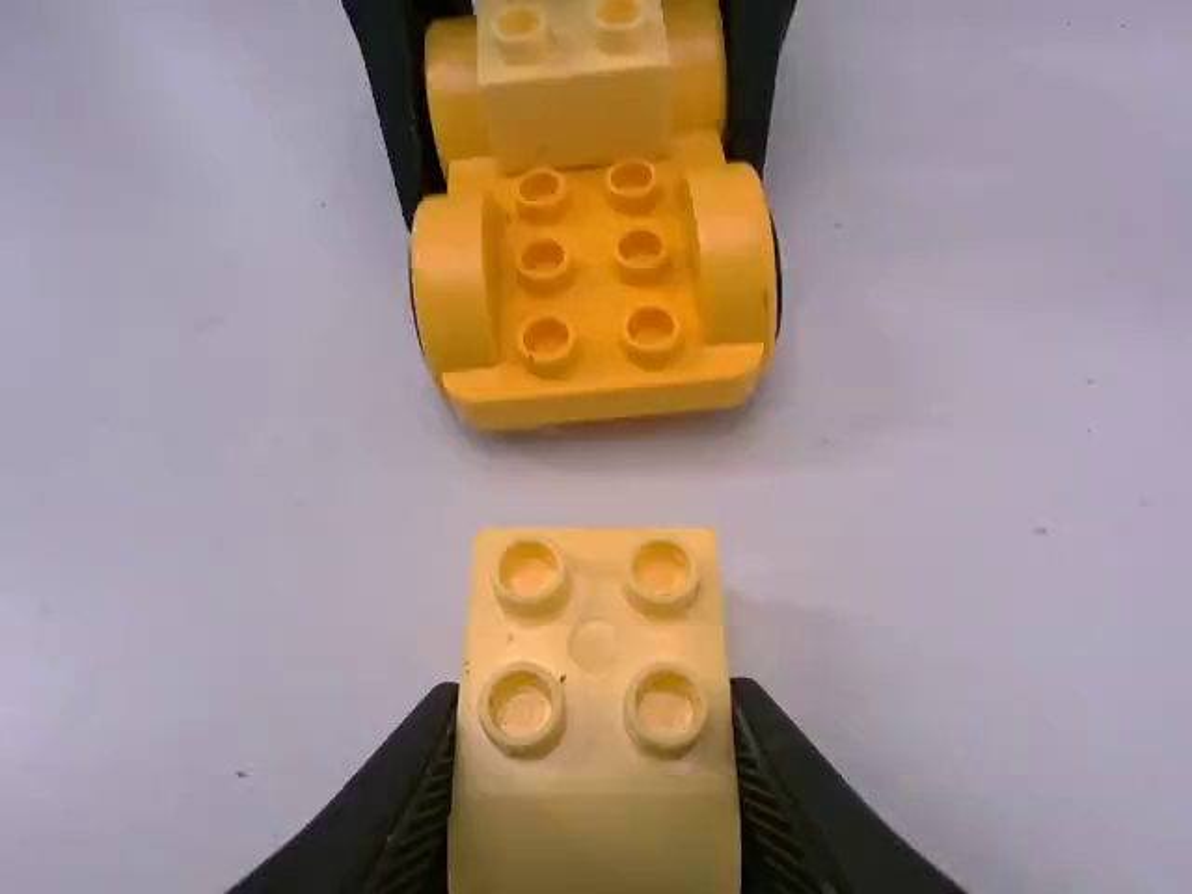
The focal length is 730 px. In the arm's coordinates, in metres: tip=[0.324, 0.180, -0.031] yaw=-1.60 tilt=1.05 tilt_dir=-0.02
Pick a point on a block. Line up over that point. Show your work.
Block: at (593, 736)
Spot straight below the gripper: (603, 723)
Gap right in the picture: about -0.001 m
Gap up in the picture: about -0.004 m
Picture right, in the arm's axes = (cos(yaw), sin(yaw)) = (cos(-1.60), sin(-1.60)) = (-0.029, -1.000)
Picture up, in the arm's axes = (-sin(yaw), cos(yaw)) = (1.000, -0.029)
Move = gap right * picture right + gap up * picture up = -0.001 * (-0.029, -1.000) + (-0.004) * (1.000, -0.029) = (-0.004, 0.001) m
New position = tip + move = (0.324, 0.180) + (-0.004, 0.001) = (0.320, 0.181) m
Length of the move = sqrt((-0.004)^2 + 0.001^2) = 0.004 m
Lined up to begin with (within 0.02 m)? 0.004 < 0.02, so yes
